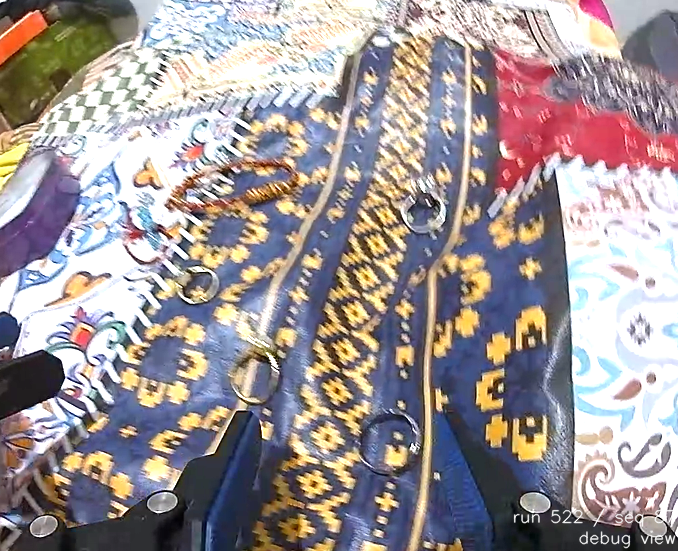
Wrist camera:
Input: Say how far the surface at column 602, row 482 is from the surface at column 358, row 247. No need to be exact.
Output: ~13 cm
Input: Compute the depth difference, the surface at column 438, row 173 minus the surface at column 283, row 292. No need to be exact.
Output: ~4 cm
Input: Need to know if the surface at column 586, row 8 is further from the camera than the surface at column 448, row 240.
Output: yes
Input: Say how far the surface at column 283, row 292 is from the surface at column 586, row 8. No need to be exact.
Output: ~68 cm
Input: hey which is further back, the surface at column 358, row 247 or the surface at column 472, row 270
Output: the surface at column 358, row 247
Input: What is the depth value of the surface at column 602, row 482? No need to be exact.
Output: ~8 cm
